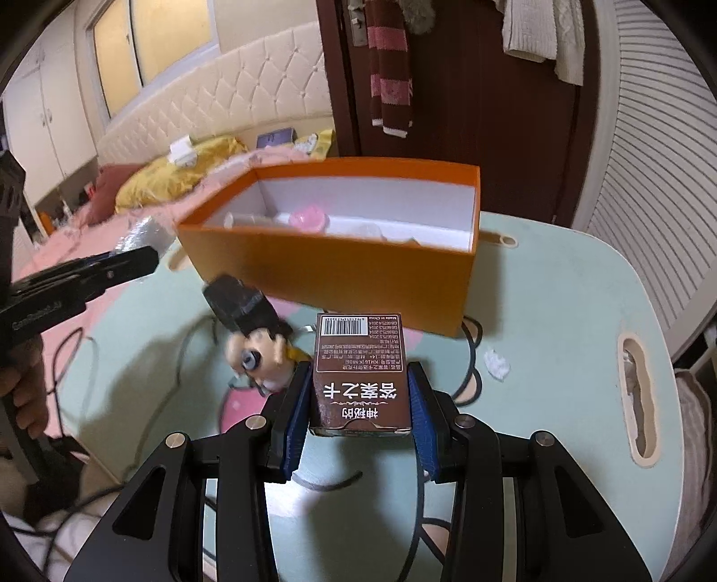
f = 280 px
The brown card box has a width of 0.038 meters.
The cartoon figure keychain is at a depth of 0.141 meters.
Of the two, the small white scrap and the brown card box, the farther is the small white scrap.
